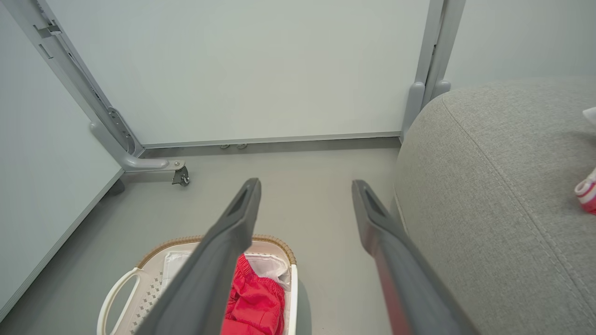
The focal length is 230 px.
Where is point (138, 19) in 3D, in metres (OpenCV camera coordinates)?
(-0.406, -0.376, 0.565)

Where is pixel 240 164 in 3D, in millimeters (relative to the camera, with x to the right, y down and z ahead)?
(-203, -8, 820)

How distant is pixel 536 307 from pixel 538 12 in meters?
0.668

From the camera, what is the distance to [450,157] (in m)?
0.303

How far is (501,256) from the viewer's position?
0.206 metres

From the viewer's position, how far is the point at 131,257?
1.948 ft

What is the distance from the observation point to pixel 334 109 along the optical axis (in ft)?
2.271

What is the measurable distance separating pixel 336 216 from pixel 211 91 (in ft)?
1.695

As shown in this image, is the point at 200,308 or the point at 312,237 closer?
the point at 200,308

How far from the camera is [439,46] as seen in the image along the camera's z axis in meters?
0.562

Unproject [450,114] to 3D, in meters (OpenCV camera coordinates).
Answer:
(0.228, -0.077, 0.336)

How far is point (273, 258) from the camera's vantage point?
434mm

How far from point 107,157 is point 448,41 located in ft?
3.316

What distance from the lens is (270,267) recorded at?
1.439 ft

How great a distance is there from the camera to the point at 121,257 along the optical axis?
59.6cm

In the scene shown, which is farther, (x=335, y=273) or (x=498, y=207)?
(x=335, y=273)

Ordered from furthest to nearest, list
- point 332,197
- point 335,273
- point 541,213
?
point 332,197 → point 335,273 → point 541,213

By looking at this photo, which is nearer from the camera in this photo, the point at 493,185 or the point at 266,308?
the point at 493,185

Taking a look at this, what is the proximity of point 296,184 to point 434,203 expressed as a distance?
1.453ft

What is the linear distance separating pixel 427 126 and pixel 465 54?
14.22 inches

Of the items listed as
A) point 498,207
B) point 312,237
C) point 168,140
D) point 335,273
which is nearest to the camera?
point 498,207

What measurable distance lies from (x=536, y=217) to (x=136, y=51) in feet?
2.843

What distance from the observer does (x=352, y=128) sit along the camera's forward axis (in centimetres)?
73.1
